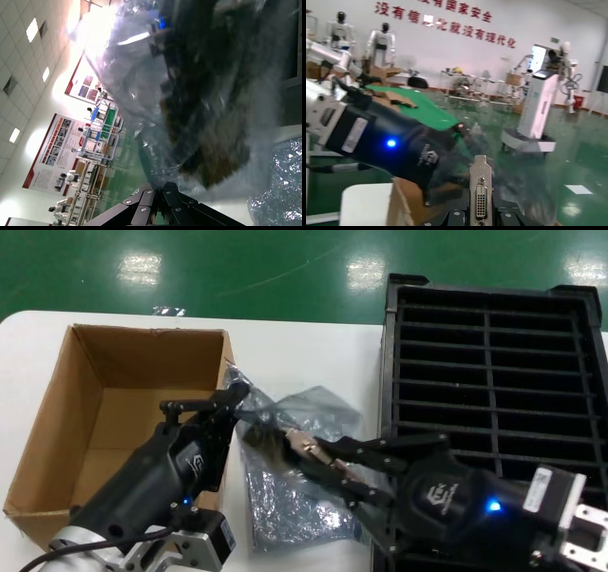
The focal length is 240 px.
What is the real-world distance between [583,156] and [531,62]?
400.3 cm

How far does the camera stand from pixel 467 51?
21.099 feet

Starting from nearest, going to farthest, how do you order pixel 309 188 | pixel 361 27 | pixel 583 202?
pixel 309 188 < pixel 583 202 < pixel 361 27

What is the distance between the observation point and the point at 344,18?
499.0 cm

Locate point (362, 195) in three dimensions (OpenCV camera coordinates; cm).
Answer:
(-28.8, 25.4, 75.8)

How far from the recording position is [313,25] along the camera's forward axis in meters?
4.820

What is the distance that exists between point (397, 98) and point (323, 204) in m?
0.910

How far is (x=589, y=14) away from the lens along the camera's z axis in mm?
7256

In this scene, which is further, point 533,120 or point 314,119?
point 533,120

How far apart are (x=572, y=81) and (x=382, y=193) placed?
9.740 feet

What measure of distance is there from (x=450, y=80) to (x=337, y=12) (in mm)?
3021

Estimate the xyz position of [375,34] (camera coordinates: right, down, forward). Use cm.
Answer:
(-184.0, -178.9, 553.5)

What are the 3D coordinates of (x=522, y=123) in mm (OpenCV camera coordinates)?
(909, 138, 3359)

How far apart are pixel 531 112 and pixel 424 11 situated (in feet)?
13.206

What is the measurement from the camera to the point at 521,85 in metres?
5.939

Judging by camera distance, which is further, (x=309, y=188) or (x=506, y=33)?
(x=506, y=33)

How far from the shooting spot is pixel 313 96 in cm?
26.5

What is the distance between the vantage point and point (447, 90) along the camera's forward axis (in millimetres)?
6449

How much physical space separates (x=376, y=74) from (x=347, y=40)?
2410mm

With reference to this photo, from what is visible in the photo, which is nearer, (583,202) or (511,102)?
(583,202)

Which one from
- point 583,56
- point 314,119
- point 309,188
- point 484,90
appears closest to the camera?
point 314,119

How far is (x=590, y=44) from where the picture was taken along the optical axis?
7595 millimetres

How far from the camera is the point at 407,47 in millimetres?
5981
